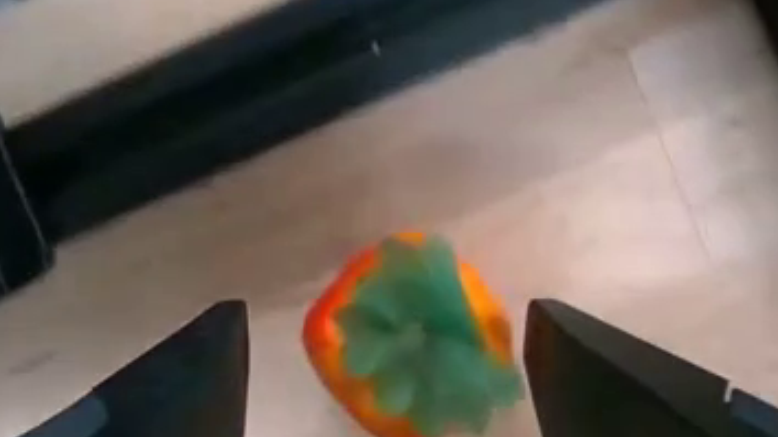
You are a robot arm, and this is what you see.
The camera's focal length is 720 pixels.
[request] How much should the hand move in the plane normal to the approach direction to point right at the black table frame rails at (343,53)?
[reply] Left by 8 mm, then up by 38 mm.
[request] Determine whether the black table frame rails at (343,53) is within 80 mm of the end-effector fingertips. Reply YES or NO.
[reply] YES.
